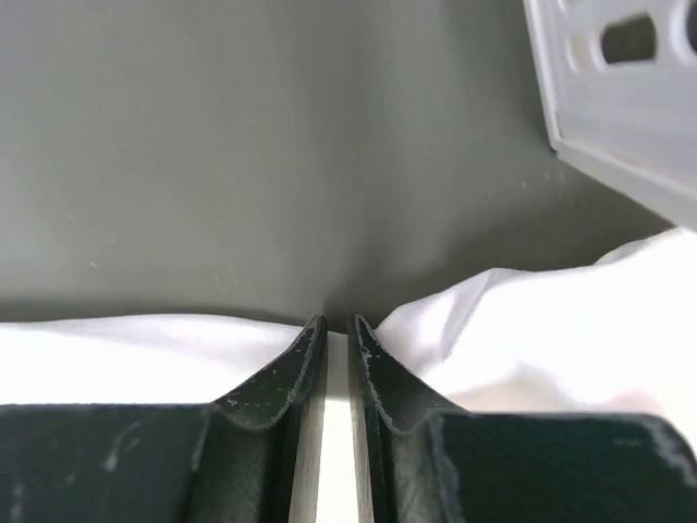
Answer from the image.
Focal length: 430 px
depth separation the spot at pixel (x=373, y=410) to the spot at pixel (x=461, y=270): 0.062m.
depth to the spot at pixel (x=369, y=333): 0.121m.
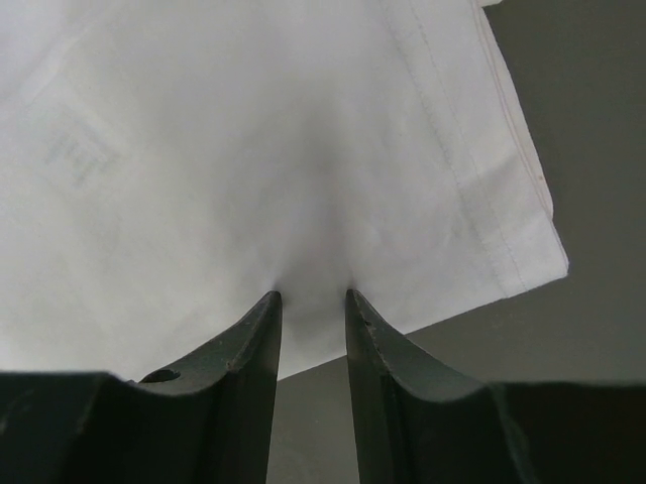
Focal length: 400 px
depth to the spot at pixel (x=209, y=52): 0.127m.
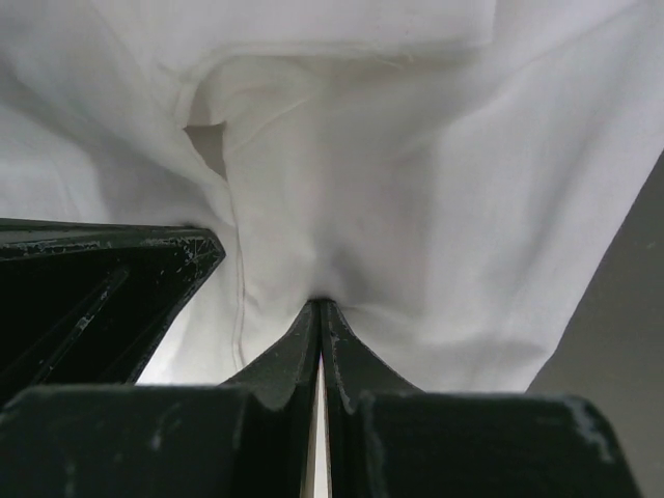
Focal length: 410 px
depth to the spot at pixel (x=591, y=181): 0.108m.
